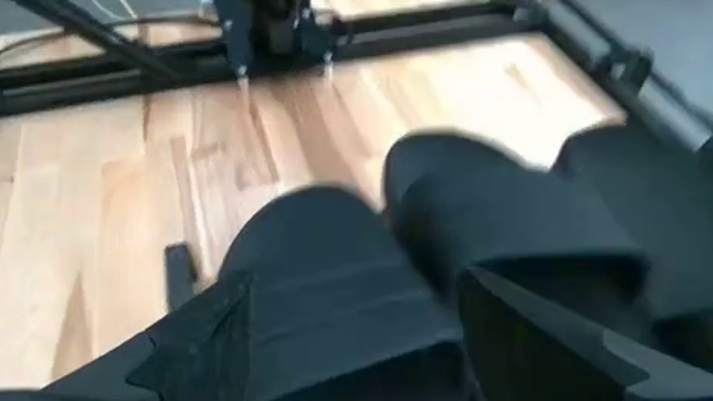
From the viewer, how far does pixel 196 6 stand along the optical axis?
71.1 centimetres

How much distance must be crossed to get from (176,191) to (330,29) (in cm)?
30.7

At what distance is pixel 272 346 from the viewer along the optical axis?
175 millimetres

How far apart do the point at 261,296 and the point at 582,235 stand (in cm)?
13.7

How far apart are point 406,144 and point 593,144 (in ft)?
0.371

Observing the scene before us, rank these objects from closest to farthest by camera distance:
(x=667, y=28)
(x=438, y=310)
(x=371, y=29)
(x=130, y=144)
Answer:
(x=438, y=310), (x=130, y=144), (x=371, y=29), (x=667, y=28)

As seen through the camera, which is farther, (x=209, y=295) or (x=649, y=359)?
(x=209, y=295)

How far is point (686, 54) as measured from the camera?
235.3 cm

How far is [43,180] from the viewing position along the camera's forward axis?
0.488 metres

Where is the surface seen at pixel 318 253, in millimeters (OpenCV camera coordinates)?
(-17, 24, 218)

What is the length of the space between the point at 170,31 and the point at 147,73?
0.118 m

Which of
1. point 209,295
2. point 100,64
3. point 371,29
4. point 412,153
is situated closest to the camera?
point 209,295

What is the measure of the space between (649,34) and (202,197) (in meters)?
2.615

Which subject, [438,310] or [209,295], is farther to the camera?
[438,310]

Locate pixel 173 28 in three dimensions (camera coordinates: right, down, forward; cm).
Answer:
(-25.5, -24.0, 66.9)

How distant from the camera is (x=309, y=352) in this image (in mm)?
174

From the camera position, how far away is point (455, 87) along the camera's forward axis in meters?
0.634

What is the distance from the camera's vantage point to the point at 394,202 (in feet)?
0.889

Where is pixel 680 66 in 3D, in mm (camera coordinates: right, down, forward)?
(1421, -593, 2285)

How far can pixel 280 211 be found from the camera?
245 millimetres

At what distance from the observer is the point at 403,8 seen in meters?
0.727

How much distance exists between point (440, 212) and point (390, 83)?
42.6 cm

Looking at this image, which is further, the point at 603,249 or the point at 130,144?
the point at 130,144
